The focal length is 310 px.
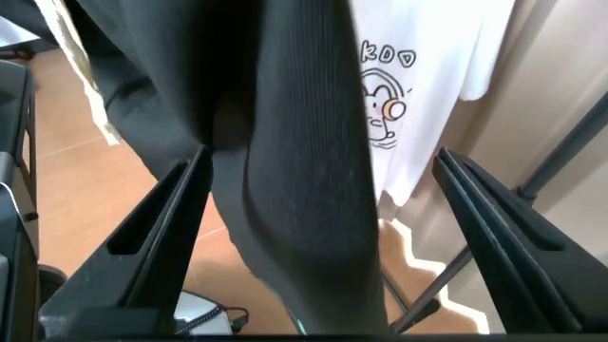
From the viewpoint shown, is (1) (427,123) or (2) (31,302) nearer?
(2) (31,302)

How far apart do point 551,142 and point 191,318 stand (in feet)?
3.178

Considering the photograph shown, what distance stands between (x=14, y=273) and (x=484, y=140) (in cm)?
81.1

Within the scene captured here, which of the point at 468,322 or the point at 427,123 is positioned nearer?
the point at 427,123

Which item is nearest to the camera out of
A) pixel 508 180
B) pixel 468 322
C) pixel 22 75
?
pixel 22 75

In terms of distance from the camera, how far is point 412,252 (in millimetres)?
1194

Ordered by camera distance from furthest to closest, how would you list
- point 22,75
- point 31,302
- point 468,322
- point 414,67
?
point 468,322
point 414,67
point 22,75
point 31,302

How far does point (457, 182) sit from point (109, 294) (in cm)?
12.4

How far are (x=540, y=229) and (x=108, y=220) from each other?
152.4cm

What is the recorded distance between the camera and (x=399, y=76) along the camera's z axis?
604mm

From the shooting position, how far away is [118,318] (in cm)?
7.0

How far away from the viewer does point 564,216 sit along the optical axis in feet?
1.981

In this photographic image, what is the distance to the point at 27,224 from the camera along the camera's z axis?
34.2 centimetres

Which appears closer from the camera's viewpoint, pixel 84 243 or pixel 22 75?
pixel 22 75

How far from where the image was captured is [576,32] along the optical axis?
0.482 metres

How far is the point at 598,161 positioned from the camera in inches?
20.06

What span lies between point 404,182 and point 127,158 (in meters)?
1.337

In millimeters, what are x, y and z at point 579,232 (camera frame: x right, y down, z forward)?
(580, 131, 625)

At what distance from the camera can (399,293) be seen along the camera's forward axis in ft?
3.719

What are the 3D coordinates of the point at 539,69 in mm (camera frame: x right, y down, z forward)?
(425, -178, 539)

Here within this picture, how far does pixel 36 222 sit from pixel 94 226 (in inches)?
43.21

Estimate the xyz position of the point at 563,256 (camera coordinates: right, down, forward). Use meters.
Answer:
(0.076, 0.025, 0.087)

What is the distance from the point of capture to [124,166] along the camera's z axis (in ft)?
4.898
